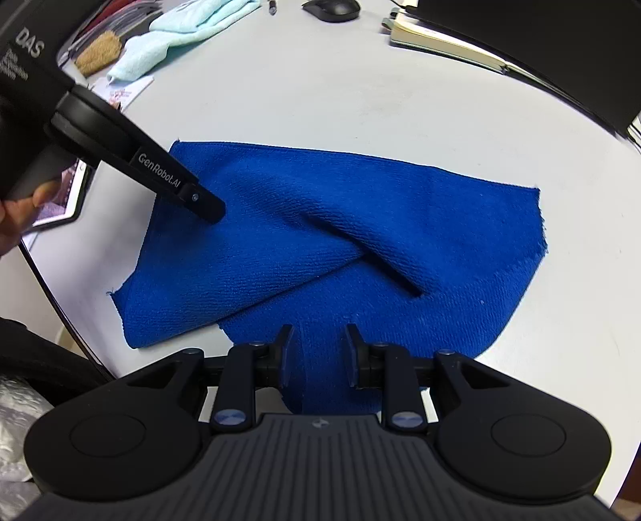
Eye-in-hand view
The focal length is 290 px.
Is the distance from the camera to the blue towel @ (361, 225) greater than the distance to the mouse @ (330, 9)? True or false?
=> false
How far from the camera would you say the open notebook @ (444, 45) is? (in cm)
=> roughly 26.4 centimeters
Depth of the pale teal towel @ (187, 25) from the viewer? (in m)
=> roughly 0.348 meters
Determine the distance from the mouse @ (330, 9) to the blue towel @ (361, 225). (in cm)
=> roughly 36.2 centimeters
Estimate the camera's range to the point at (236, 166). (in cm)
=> roughly 23.3 centimeters
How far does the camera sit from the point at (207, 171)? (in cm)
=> roughly 23.8 centimeters
